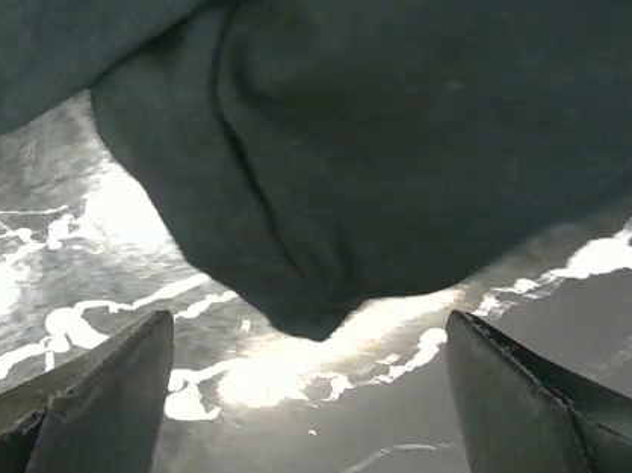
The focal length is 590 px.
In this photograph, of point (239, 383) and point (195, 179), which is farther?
point (239, 383)

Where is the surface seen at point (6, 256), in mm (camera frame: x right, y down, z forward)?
(-109, 7, 208)

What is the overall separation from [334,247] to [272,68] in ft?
0.183

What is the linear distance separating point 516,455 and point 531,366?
0.015m

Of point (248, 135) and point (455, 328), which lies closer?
point (455, 328)

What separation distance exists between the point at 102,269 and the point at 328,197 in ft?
0.283

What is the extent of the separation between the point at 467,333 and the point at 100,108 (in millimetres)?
126

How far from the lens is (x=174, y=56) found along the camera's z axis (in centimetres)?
16.8

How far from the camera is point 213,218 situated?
18.6cm

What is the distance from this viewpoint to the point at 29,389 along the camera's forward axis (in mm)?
95

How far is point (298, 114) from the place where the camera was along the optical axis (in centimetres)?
17.0

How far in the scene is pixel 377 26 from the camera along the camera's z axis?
160 mm

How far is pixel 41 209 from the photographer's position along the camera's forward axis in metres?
0.200

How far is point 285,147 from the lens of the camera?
6.84 inches

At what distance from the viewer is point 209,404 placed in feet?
0.719

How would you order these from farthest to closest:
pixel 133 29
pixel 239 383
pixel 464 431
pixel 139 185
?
pixel 239 383 > pixel 139 185 > pixel 133 29 > pixel 464 431

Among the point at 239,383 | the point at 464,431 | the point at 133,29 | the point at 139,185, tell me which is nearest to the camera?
the point at 464,431

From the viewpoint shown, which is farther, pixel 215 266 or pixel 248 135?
pixel 215 266

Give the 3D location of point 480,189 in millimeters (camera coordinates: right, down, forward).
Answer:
(48, -14, 172)

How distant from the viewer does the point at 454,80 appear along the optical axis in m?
0.163

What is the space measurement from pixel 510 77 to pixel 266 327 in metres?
0.111

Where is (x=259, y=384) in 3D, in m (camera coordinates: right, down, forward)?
(-0.021, 0.054, 0.214)

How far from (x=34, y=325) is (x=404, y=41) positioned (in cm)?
16.4
